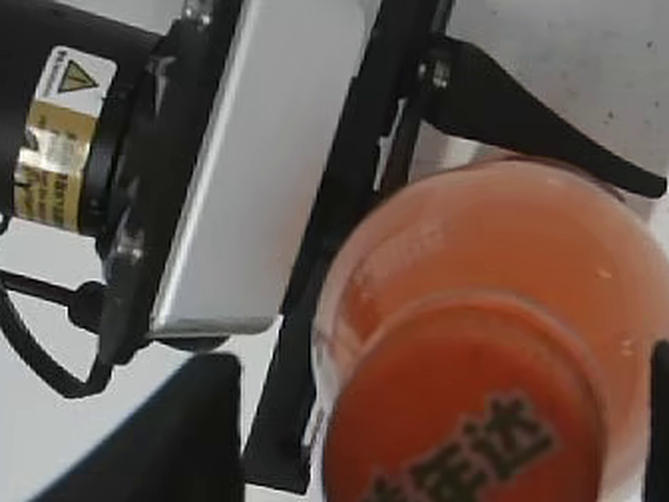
**How far forward must the end effector still travel before its fingertips draw level with the label at [50, 156]?**
The forward distance from the fingertips along the tool axis to the label at [50, 156] is 11.3 cm.

**How far would the fingers have to move in a straight line to touch the orange cap at [462, 449]?**
From the fingertips, the distance to the orange cap at [462, 449] comes to 2.8 cm.

**On which side, left or right, of the fingers is the label at [50, 156]?**
From the hand's current position, the label at [50, 156] is to the left.

